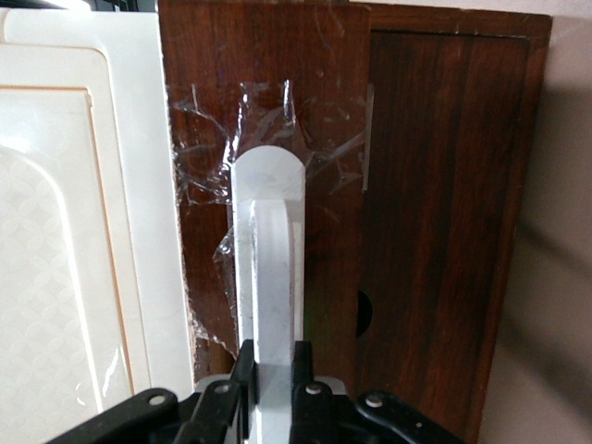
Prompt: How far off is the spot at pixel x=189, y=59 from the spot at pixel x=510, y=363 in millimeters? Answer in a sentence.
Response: I'd say 265mm.

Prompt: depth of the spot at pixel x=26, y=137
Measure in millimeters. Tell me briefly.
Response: Depth: 186mm.

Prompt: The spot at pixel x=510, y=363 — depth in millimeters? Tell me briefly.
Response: Maybe 243mm.

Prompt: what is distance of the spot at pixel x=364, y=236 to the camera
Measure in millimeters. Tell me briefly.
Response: 214mm or so.

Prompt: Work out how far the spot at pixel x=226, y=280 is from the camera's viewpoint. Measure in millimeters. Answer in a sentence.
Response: I'd say 162mm.

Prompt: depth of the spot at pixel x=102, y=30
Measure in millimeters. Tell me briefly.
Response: Estimated at 177mm.

